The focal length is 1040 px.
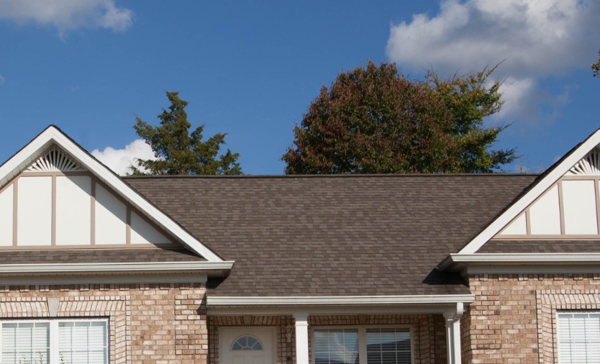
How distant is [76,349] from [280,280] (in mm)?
3520

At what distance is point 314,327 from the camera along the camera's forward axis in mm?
17979

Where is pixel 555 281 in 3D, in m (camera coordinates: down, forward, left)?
(1.64, 17.34, -4.15)

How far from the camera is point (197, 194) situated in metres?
20.7

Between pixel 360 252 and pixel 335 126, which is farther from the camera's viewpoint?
pixel 335 126

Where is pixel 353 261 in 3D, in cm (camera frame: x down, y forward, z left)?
(138, 1810, -91)

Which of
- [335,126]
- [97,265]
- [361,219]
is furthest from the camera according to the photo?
[335,126]

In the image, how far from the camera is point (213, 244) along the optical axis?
18.5 metres

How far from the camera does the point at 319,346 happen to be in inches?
709

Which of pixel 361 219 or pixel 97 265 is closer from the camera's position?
pixel 97 265

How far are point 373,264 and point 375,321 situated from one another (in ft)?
3.29

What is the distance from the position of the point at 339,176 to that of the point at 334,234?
285 cm

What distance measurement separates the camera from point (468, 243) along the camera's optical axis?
17086mm

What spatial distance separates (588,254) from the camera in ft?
56.0

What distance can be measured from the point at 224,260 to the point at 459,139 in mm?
25520

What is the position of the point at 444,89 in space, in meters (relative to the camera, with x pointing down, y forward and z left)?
(-3.64, 42.49, -5.72)

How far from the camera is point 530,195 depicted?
1762 cm

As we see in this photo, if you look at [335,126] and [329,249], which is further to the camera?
[335,126]

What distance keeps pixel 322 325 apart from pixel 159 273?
10.6 feet

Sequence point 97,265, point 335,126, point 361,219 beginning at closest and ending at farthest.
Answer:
point 97,265 < point 361,219 < point 335,126

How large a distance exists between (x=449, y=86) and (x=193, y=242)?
27789mm

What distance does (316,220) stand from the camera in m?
19.8

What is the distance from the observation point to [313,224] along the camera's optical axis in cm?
1960
